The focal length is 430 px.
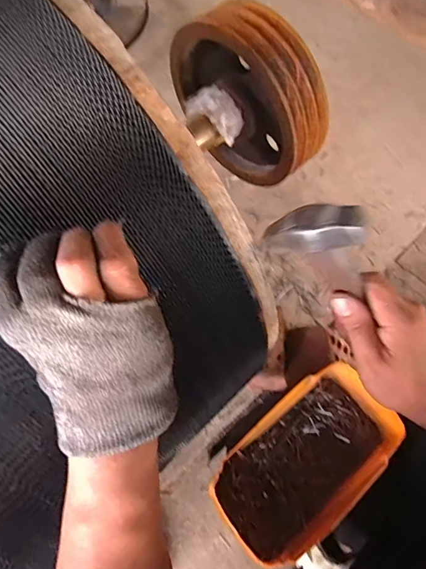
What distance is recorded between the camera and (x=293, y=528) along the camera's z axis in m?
0.477

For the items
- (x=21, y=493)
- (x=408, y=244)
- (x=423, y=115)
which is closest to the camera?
(x=21, y=493)

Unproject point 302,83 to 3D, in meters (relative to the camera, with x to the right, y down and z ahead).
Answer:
(0.130, -0.292, 0.597)

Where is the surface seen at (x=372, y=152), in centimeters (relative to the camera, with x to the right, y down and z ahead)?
(44.9, -37.2, 116.3)

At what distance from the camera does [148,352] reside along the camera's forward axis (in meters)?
0.270

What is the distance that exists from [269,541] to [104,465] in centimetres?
26.8

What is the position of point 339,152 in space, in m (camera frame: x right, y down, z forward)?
(0.359, -0.373, 1.171)

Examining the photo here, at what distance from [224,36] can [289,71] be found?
0.341ft

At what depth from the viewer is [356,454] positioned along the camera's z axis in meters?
0.519

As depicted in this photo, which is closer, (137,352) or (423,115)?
(137,352)

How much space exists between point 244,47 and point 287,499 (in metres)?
0.574

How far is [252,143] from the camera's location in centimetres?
75.5

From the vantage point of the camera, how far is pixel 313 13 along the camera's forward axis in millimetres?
1322

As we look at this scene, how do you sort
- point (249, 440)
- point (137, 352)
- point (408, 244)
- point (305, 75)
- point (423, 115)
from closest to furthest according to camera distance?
point (137, 352)
point (249, 440)
point (305, 75)
point (408, 244)
point (423, 115)

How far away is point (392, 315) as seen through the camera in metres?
0.337

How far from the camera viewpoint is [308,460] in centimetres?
51.5

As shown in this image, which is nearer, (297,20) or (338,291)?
(338,291)

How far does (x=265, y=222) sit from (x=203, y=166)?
0.775 meters

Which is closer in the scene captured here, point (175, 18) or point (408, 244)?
point (408, 244)

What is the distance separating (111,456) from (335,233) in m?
0.207

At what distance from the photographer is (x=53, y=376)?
0.268 meters

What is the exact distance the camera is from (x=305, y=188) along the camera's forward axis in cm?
105.5

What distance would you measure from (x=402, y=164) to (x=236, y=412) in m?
0.810
